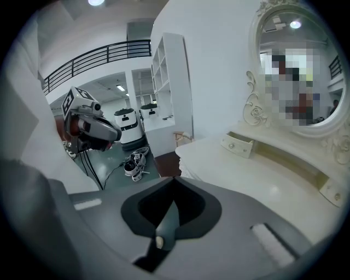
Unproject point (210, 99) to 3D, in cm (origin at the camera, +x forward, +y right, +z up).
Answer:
(73.2, 34.7, 38.2)

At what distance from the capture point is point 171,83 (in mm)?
866

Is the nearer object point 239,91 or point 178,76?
point 239,91

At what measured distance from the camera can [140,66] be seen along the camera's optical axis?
2215 mm

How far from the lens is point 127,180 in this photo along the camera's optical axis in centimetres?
128.6

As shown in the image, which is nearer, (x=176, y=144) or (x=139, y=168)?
(x=176, y=144)

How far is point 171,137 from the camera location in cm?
110.4

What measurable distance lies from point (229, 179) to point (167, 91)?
172.5 centimetres

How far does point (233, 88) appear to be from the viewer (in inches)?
18.43

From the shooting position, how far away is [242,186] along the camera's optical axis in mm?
221

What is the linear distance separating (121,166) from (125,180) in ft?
1.592

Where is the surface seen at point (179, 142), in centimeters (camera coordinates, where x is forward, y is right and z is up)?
(108.6, 5.5, -5.0)

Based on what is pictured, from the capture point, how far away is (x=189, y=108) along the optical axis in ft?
3.453

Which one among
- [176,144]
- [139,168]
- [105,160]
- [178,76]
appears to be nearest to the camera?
[178,76]

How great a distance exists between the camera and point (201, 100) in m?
0.861

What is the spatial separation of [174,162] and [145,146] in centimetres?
167.8

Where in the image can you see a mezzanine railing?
(96, 57)

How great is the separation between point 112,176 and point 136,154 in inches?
27.09
